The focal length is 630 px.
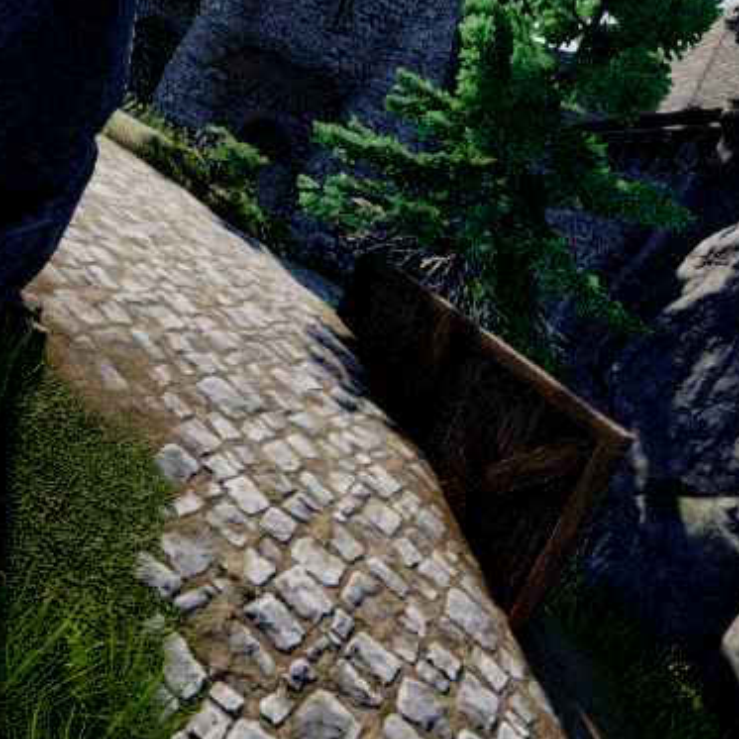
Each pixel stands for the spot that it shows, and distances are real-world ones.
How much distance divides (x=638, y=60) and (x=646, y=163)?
864cm

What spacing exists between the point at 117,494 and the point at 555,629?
179 inches

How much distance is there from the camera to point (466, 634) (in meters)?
4.95

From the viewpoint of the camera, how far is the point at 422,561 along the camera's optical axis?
5.41 meters

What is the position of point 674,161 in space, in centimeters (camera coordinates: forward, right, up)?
(1458, 742, 507)

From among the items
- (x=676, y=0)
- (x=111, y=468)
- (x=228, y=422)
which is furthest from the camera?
(x=676, y=0)

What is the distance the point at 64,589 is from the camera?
12.2 ft

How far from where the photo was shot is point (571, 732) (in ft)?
15.9

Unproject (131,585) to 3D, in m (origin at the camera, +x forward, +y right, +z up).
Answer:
(3.94, -1.38, -1.26)

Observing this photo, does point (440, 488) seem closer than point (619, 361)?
Yes

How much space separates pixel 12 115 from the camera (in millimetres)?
2570

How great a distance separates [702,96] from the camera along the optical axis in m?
13.5

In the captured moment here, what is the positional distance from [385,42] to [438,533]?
22.1m

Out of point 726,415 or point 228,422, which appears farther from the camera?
point 726,415

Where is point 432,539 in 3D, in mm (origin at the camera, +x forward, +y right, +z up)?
(5773, 587, -1515)

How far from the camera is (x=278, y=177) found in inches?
1297

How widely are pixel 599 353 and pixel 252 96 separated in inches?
800

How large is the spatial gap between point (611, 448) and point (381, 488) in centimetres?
217

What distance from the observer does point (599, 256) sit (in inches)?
585

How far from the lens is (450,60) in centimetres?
2437

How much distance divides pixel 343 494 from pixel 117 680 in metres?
2.51

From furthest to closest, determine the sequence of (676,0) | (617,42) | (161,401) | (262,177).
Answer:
(262,177)
(617,42)
(676,0)
(161,401)

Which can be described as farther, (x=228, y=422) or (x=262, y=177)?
(x=262, y=177)
